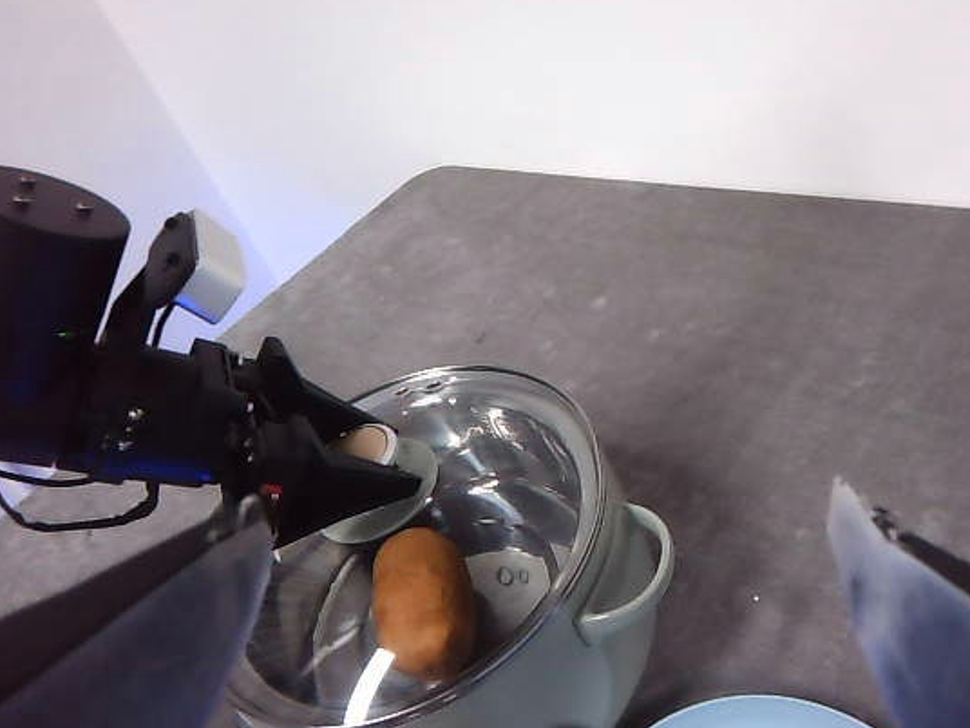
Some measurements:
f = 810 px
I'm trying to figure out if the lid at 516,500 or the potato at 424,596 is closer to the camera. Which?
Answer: the potato
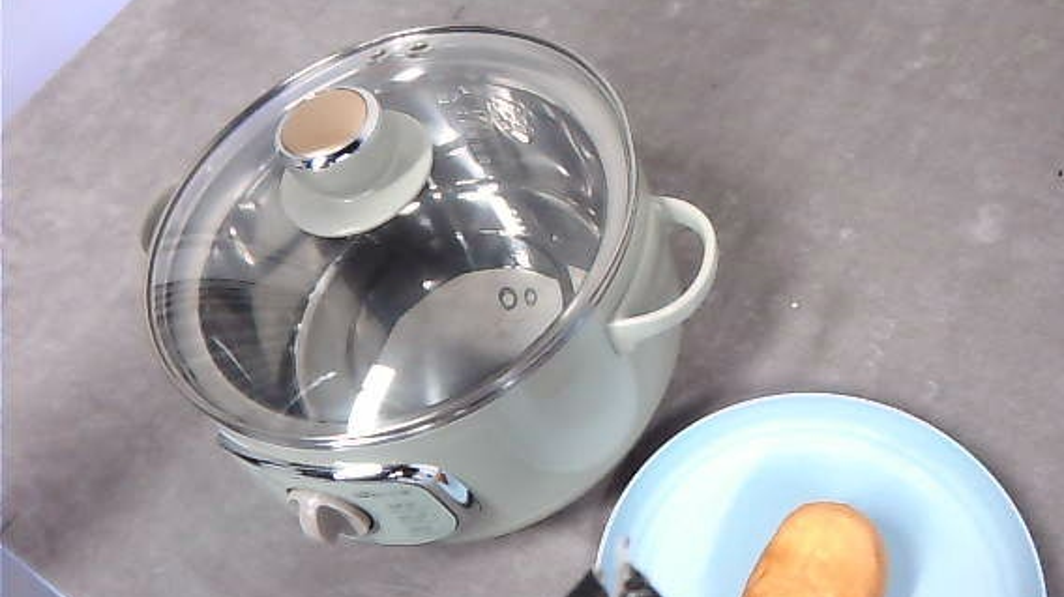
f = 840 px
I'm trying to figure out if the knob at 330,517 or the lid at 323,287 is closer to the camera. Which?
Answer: the knob
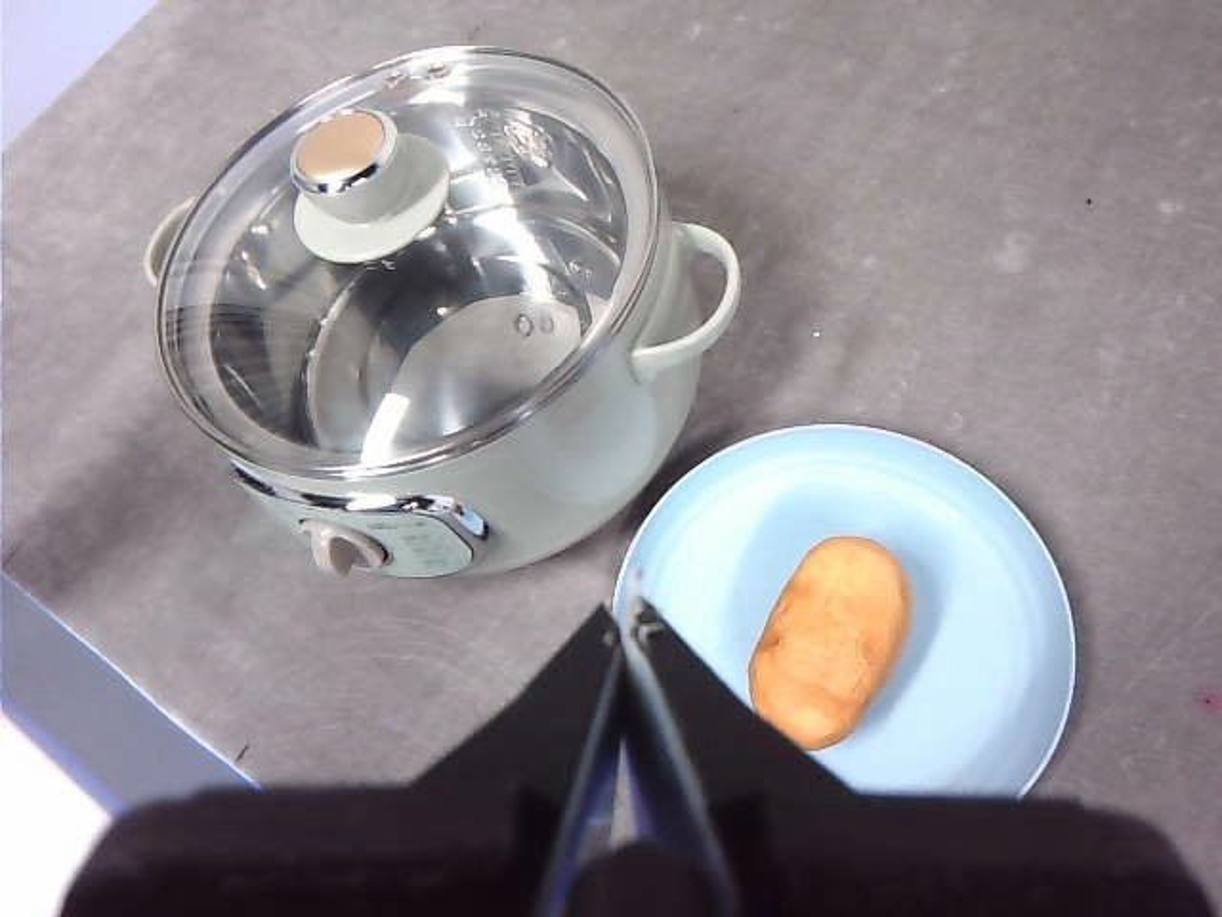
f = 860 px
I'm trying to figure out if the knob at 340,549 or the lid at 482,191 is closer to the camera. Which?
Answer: the knob
